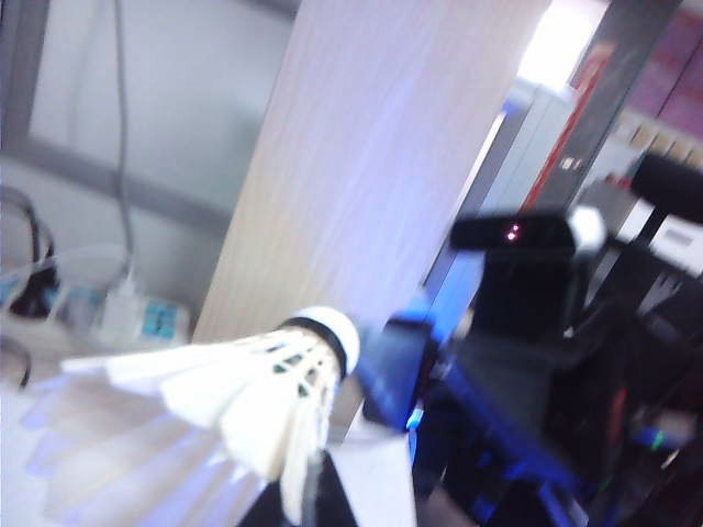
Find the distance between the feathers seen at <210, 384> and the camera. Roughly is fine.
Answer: 4 inches
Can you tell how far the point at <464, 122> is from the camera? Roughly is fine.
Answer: 18 inches
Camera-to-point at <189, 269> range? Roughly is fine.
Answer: 26 inches
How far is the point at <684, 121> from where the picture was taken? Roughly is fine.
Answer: 88 inches
